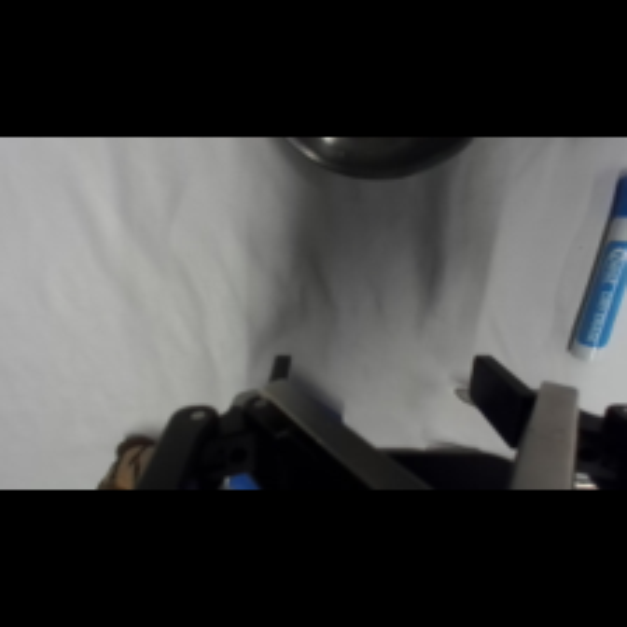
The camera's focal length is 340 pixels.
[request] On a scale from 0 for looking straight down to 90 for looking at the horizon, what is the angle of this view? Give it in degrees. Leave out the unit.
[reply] 16
